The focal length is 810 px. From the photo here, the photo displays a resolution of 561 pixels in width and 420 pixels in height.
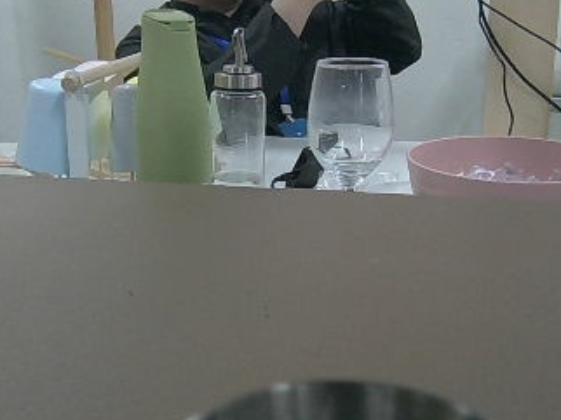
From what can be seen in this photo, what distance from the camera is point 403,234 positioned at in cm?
54.4

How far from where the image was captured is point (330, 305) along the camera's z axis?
0.432 metres

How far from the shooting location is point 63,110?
0.785 meters

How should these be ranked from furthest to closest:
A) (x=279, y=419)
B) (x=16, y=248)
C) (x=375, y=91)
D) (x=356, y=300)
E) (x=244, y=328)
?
(x=375, y=91) > (x=16, y=248) > (x=356, y=300) > (x=244, y=328) > (x=279, y=419)

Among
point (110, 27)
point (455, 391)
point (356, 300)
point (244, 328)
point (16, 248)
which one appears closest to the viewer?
point (455, 391)

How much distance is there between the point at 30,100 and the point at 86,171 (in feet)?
0.295

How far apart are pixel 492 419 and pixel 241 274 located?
0.640 ft

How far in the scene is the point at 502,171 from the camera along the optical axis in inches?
32.83

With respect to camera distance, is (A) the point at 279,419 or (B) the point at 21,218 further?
(B) the point at 21,218

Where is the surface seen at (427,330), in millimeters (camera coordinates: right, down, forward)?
(74, 60, 402)

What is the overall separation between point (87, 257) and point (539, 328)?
274 mm

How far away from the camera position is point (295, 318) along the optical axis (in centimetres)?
41.8

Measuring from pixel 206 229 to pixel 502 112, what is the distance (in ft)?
2.419

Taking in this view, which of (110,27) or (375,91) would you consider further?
(110,27)

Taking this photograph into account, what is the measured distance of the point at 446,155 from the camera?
84.8 centimetres

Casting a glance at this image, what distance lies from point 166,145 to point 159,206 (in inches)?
4.80

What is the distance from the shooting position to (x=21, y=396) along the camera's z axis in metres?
0.345

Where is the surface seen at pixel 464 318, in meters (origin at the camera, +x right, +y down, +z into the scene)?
(0.095, 0.056, 0.415)

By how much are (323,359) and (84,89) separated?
1.646 ft

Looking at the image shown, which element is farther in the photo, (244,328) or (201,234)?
(201,234)

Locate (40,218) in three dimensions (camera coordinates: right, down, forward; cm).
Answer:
(-17.2, 0.6, 58.6)

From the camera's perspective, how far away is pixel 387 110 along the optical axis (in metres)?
0.700

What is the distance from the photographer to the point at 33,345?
1.282 feet
